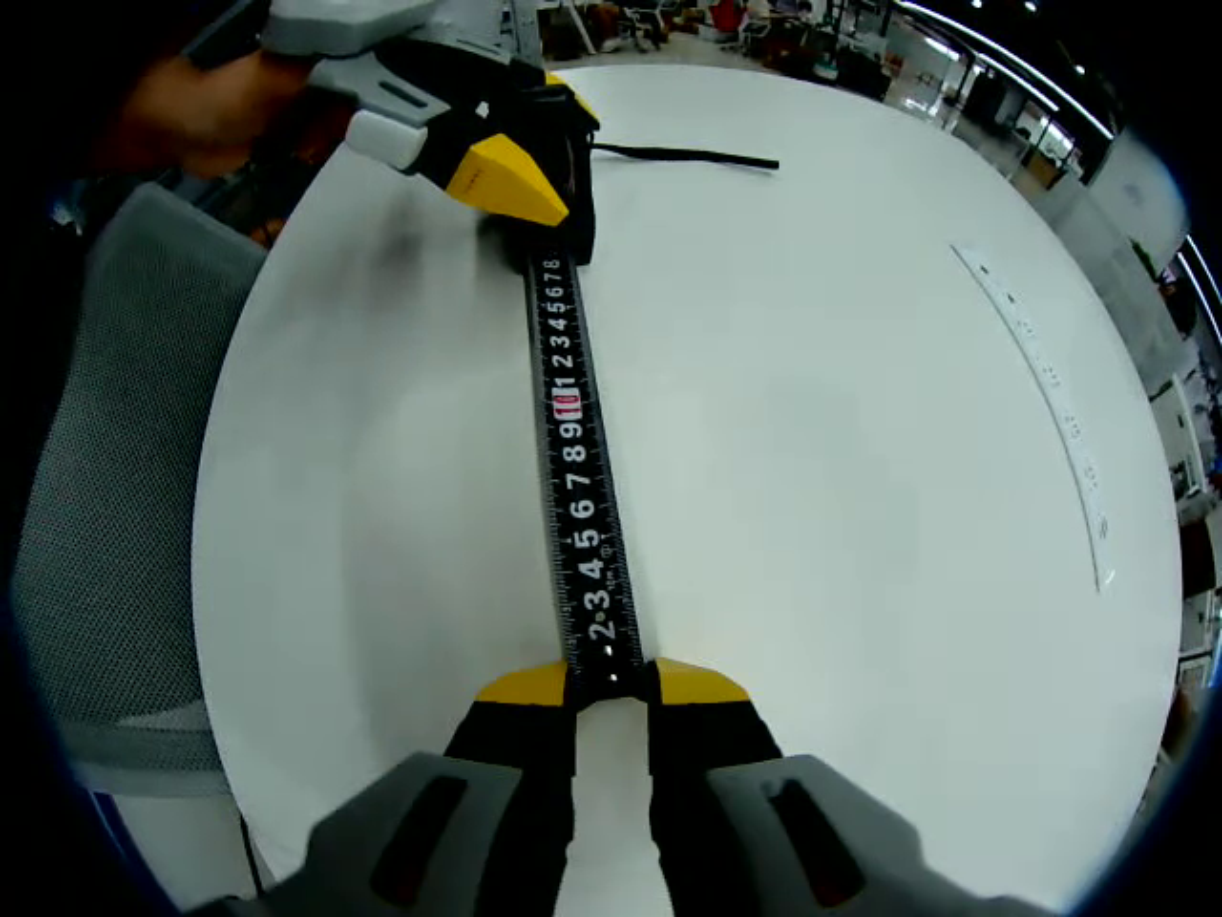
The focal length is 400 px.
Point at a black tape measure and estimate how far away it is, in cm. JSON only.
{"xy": [596, 612], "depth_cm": 11.4}
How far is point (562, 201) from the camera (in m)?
0.139
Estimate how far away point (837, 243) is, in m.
0.192
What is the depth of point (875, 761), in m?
0.105
